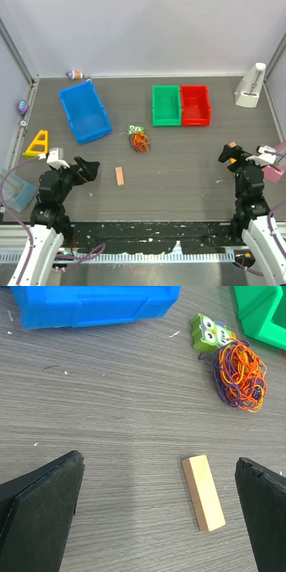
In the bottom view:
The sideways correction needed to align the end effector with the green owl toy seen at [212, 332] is 7.0cm to the right.
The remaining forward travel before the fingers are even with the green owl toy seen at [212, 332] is 24.2cm.
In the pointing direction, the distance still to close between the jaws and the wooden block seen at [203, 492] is 3.7cm.
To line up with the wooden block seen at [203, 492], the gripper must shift right.
